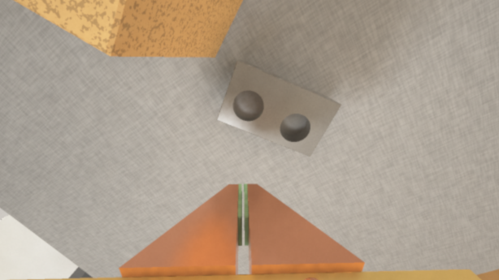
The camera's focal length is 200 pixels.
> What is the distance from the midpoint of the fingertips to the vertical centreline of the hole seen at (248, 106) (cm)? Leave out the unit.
3.5
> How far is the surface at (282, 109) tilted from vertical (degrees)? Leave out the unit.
90
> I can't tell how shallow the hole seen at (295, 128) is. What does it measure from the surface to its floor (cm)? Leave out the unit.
1.4
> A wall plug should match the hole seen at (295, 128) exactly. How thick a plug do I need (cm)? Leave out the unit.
2.2
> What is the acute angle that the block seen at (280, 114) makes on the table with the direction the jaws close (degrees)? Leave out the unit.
22
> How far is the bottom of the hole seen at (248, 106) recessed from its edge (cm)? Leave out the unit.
0.8
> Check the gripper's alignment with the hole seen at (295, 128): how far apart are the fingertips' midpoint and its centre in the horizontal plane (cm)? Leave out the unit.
3.9
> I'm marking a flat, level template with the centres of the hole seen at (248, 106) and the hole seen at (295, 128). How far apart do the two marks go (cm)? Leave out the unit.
3.8
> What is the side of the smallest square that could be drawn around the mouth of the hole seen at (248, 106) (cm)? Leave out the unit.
2.2
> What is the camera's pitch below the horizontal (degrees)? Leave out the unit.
67
